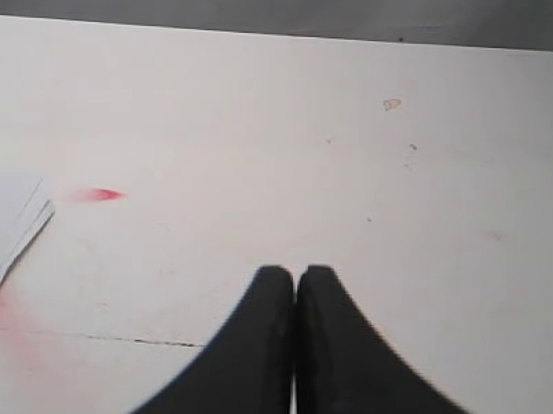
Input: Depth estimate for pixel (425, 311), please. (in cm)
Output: 36.7 cm
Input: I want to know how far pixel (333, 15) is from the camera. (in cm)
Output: 90.1 cm
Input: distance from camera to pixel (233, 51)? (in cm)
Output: 62.8 cm
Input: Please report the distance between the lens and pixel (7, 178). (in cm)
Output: 44.8 cm
